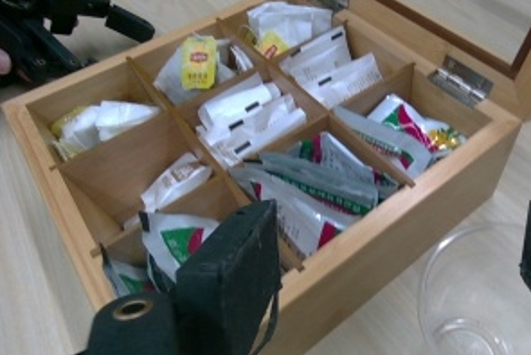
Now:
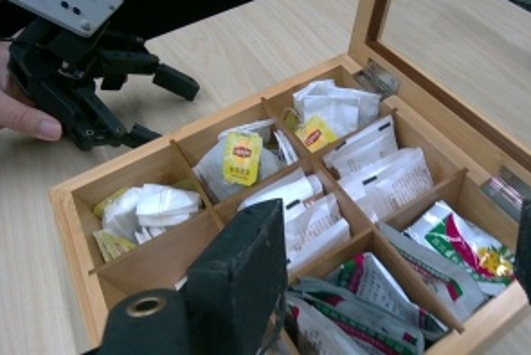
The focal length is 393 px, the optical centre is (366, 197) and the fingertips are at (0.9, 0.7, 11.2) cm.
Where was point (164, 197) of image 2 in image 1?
[123, 110]
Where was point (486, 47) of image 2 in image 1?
out of view
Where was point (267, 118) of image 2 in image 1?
[223, 37]
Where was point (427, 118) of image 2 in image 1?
[376, 25]
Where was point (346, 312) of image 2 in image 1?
[306, 182]
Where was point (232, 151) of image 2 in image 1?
[189, 58]
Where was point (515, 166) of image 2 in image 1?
[458, 53]
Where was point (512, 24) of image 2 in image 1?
out of view
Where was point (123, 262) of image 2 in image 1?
[85, 159]
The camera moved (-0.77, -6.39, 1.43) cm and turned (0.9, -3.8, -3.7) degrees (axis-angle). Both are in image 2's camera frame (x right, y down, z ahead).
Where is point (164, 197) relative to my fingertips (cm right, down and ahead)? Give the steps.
Same point in image 1: (123, 110)
Lens distortion: small
With the camera's turn undone = (123, 110) rotated by (-0.9, 3.8, 3.7) degrees = (164, 105)
Shift in y = 105 − 197 = -92 px
Pixels from centre = 105 − 197 = -92 px
Depth = (focal length × move down − pixels from centre × move ahead) / shift = (393 × (-6.39) − (-92) × 1.43) / (-92) = (-2511.27 − (-131.56)) / (-92) = -2379.71 / (-92) = 25.9 cm
Right of the camera = (x − centre x) × depth / focal length = (164 − 366) × 25.9 / 393 = -13.3 cm
Down from the camera = (y − centre y) × depth / focal length = (197 − 197) × 25.9 / 393 = 0.0 cm
From the fingertips = (right, down, depth) − fingertips = (-13.3, 0.0, 25.9) − (0.9, 0.7, 11.2) = (-14.2, -0.7, 14.7) cm
If I closed now, would that point be between the fingertips? no
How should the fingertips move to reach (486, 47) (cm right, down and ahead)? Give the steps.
Same point in image 1: out of view, so can't triangulate
Depth ≈ 24.2 cm
Right of the camera = (x − centre x) × depth / focal length = (486 − 366) × 24.2 / 393 = 7.4 cm
Down from the camera = (y − centre y) × depth / focal length = (47 − 197) × 24.2 / 393 = -9.2 cm
From the fingertips = (right, down, depth) − fingertips = (7.4, -9.2, 24.2) − (0.9, 0.7, 11.2) = (6.5, -9.9, 13.0) cm
If I closed now, would that point be between the fingertips? no
